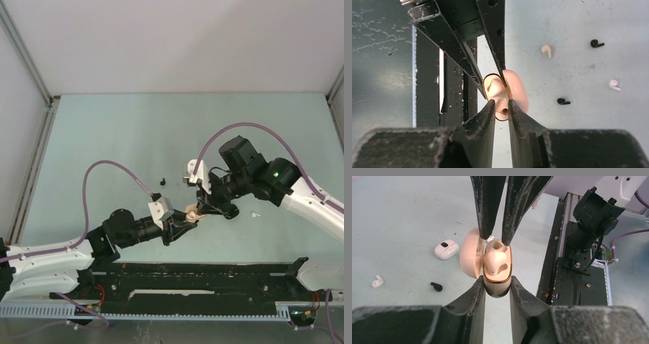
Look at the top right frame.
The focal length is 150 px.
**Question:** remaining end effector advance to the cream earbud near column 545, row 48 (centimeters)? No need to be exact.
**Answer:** About 20 centimeters

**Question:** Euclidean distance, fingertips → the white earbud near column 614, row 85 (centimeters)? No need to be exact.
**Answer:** About 31 centimeters

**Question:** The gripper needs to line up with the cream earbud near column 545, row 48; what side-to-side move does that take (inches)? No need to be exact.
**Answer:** Right by 4 inches

